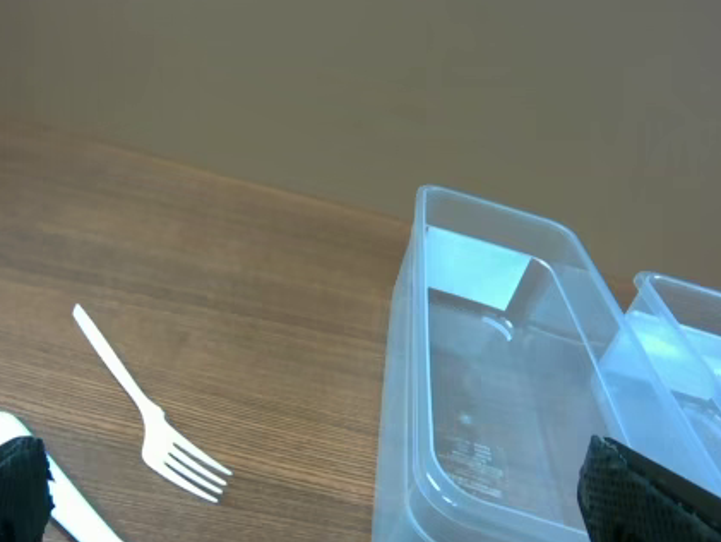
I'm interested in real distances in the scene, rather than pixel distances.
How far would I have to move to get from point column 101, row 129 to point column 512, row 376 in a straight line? Roughly 489mm
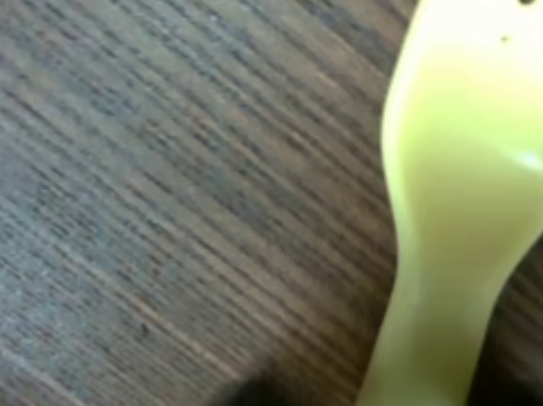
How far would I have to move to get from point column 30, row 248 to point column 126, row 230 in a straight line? Roughly 13mm
